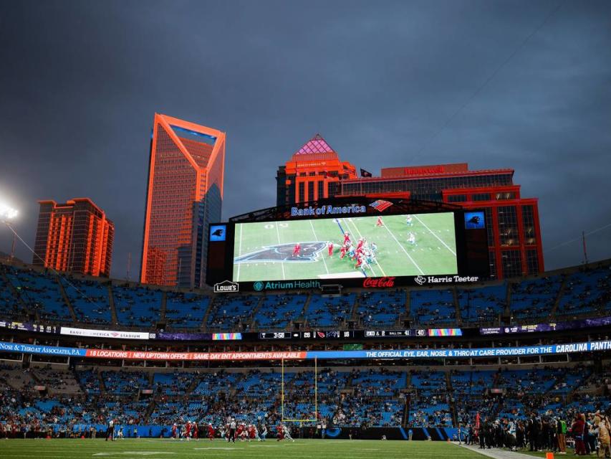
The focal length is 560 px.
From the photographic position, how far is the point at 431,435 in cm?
4303

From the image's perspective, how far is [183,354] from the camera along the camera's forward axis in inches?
2438

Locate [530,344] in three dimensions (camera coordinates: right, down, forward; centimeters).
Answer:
(2281, 1167, 5732)

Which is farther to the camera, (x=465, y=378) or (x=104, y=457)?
(x=465, y=378)

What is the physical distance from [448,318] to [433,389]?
8.39 meters

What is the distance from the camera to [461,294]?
64617 millimetres

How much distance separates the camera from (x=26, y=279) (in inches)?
2531

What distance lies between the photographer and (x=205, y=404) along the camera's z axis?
54.4 m

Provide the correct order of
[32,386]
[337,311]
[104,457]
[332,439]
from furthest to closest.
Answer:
1. [337,311]
2. [32,386]
3. [332,439]
4. [104,457]

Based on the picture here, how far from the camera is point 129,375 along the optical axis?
6072 centimetres

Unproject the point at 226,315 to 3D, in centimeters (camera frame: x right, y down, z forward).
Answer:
(-916, 1005, 6566)

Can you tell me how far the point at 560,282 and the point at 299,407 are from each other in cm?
3201

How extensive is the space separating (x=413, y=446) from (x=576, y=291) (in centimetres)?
3805

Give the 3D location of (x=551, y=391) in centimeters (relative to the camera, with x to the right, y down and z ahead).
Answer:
(2167, 1421, 4972)

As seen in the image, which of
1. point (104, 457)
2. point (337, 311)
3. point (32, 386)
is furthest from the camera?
point (337, 311)

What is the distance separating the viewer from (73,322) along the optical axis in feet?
196

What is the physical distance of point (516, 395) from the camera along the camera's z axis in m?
50.7

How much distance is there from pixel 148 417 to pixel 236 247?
20357 mm

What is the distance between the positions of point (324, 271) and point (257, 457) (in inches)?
1729

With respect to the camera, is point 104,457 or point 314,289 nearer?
point 104,457

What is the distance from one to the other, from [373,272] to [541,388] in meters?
19.4

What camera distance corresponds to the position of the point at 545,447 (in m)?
25.8

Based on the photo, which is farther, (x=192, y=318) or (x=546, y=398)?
(x=192, y=318)
